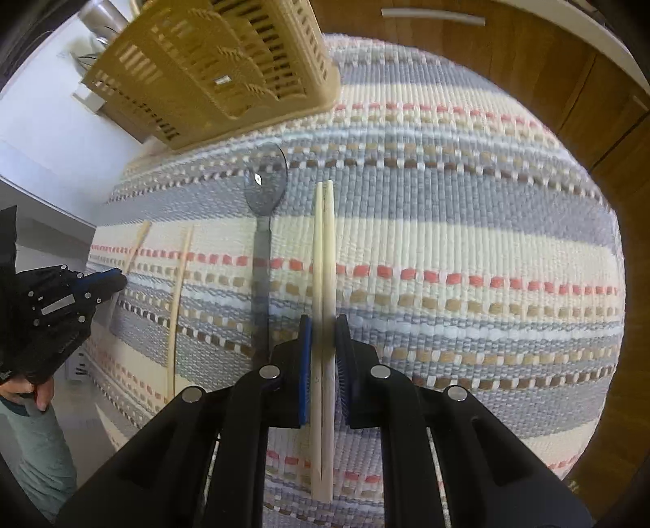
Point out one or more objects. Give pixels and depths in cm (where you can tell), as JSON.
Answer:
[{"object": "tan slotted utensil basket", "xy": [219, 65], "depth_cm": 11.6}, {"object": "clear grey spoon", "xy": [266, 183]}]

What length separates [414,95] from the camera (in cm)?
15.1

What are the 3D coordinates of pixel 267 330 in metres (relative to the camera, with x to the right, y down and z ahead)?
(-0.034, 0.040, 0.144)

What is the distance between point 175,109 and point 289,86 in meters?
0.100

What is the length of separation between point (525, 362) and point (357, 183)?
5.84 inches

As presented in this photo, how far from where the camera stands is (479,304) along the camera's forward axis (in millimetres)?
114

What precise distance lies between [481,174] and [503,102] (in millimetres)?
87

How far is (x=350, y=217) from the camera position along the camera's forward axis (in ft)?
0.476

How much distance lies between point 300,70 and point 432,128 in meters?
0.099

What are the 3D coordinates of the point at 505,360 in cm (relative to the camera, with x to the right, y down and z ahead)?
(9.9, 5.3, 10.2)

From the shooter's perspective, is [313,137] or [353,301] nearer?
[353,301]

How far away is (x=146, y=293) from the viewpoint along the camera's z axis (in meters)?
0.184

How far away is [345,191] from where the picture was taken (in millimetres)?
150

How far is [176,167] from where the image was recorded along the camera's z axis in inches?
8.24

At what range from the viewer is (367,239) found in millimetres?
140

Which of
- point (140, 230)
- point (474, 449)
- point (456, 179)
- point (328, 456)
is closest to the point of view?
point (474, 449)

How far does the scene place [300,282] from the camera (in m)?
0.145

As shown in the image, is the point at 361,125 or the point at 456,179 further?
the point at 361,125
